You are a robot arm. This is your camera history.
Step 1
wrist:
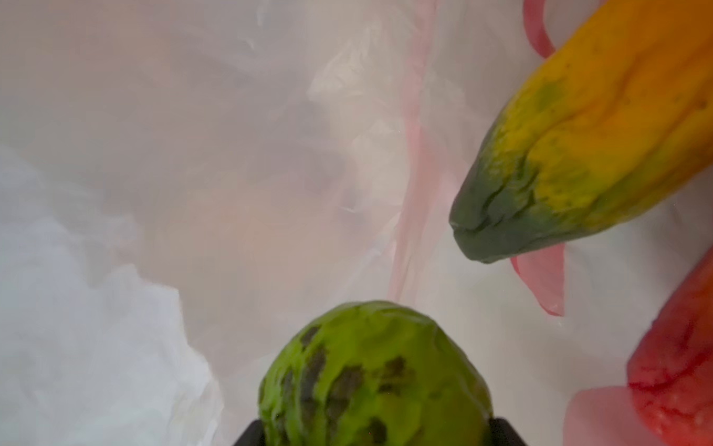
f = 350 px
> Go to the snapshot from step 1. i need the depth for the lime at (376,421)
roughly 70 mm
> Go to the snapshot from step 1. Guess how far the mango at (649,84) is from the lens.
roughly 66 mm
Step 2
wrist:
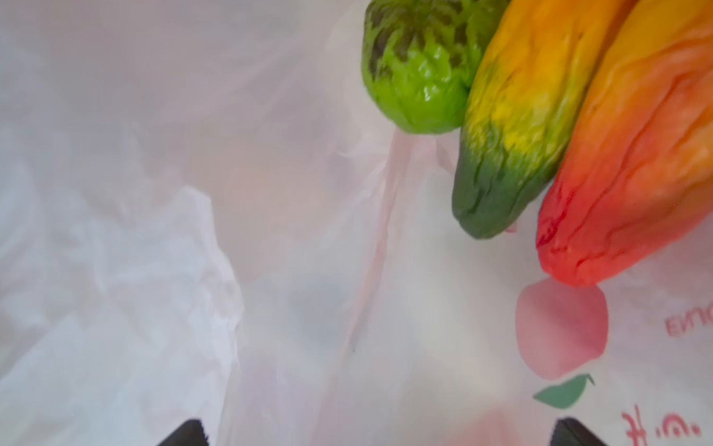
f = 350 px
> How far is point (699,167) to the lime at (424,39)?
roughly 97 mm
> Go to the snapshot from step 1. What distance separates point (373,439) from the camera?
roughly 69 mm
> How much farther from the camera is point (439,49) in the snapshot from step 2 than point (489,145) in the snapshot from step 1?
33 mm
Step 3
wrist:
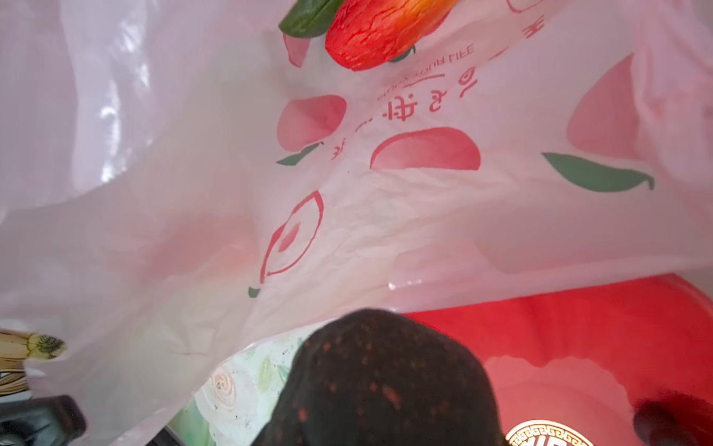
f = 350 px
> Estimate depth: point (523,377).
roughly 199 mm
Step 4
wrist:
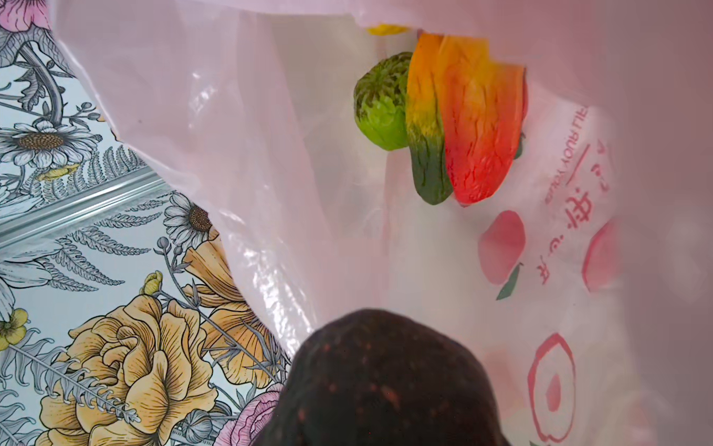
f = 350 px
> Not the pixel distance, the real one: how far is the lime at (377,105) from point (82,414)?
roughly 711 mm
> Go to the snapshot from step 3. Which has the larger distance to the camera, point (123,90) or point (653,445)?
point (653,445)
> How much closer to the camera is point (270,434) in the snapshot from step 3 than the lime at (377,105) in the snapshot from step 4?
208 mm
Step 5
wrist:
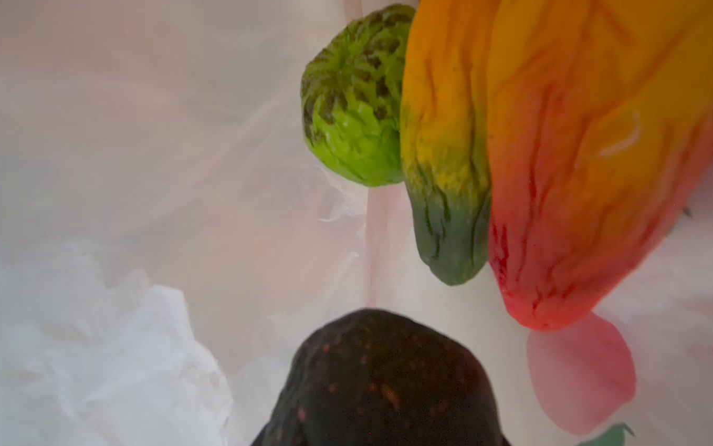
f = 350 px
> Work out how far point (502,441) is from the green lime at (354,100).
roughly 114 mm
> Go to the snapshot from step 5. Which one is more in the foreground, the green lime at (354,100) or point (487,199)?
point (487,199)
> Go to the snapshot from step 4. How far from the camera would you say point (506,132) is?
roughly 209 mm
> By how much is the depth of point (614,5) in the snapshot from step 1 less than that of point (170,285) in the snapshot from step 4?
608 mm
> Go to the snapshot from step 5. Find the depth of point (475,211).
roughly 119 mm
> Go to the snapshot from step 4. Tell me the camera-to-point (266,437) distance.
roughly 73 mm
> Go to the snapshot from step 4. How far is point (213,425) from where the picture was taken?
roughly 631 mm
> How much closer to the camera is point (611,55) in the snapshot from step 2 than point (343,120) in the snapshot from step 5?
53 mm
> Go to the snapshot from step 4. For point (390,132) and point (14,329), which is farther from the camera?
point (14,329)
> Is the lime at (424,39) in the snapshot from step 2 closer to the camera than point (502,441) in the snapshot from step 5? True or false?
false
